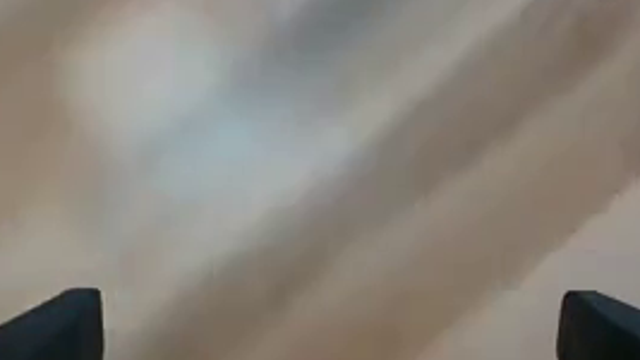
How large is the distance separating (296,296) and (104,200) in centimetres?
8.3

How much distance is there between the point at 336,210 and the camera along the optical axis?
0.988ft

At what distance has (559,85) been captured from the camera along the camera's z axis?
0.312 meters

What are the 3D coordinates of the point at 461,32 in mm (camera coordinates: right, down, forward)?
(55, -58, 313)

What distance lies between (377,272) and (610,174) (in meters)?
0.098

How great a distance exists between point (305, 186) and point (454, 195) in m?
0.057

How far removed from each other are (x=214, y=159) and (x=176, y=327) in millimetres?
66

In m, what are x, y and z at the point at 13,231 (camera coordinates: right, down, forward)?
(-0.120, 0.020, 0.293)

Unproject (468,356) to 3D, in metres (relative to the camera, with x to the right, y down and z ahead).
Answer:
(0.055, 0.066, 0.296)

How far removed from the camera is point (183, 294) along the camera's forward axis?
0.964 ft

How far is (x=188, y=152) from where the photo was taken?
0.301 m

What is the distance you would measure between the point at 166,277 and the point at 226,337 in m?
0.032

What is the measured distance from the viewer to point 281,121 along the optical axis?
0.305m

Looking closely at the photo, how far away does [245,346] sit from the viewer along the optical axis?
0.292m

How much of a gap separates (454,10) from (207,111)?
0.347 ft

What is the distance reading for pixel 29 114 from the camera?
30.0cm

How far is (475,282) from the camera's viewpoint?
30.0cm

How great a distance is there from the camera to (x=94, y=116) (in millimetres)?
301
